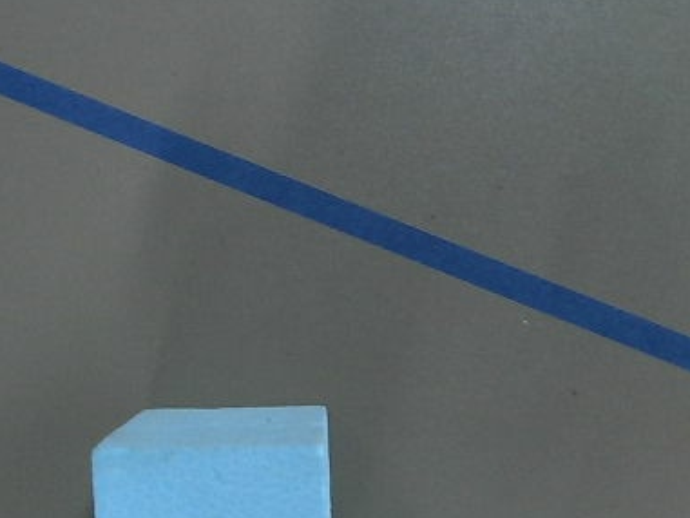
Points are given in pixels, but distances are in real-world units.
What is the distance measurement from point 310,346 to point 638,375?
10.1 cm

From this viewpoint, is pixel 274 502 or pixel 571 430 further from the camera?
pixel 571 430

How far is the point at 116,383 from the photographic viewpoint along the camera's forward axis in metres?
0.26

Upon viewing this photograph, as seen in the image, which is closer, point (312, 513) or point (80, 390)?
point (312, 513)

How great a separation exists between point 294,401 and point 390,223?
0.06 meters

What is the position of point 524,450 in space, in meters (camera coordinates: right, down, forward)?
(0.055, 0.059, 0.260)

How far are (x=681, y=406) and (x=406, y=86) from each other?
13.0cm

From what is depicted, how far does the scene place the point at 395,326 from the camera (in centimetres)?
26.0

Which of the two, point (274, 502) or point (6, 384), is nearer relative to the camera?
point (274, 502)

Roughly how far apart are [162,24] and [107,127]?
37 mm

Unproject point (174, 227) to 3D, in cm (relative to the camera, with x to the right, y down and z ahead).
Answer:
(-5.3, -1.0, 25.9)

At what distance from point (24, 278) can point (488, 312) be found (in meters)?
0.14

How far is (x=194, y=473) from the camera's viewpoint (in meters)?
0.18

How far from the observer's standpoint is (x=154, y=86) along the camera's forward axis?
0.26 m

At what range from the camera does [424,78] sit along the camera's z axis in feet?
0.86

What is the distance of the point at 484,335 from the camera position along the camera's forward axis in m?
0.26

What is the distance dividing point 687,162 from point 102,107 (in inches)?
7.14

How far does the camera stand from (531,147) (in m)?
0.26

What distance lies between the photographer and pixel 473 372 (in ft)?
0.86

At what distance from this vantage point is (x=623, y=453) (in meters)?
0.26

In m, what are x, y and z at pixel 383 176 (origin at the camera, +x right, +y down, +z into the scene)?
(0.012, -0.026, 0.261)
